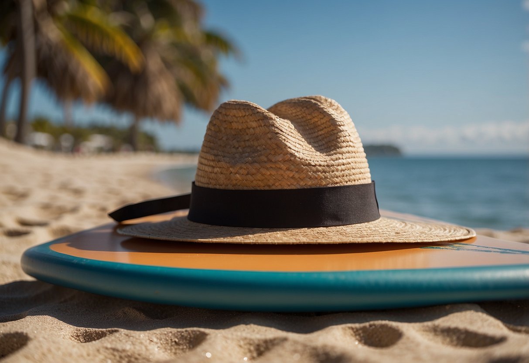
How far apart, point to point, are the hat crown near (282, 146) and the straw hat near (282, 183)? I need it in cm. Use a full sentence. The 3D distance between the hat crown near (282, 146) and the straw hat near (282, 183) comes to 3.8 cm.
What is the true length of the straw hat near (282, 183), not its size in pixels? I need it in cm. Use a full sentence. Lengthwise, the straw hat near (282, 183) comes in at around 37.4 cm.
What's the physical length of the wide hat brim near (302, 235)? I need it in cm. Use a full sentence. At its longest, the wide hat brim near (302, 235) measures roughly 36.5 cm.
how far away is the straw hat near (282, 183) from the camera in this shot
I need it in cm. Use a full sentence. The estimated depth of the straw hat near (282, 183) from the camera is 66.7 cm.
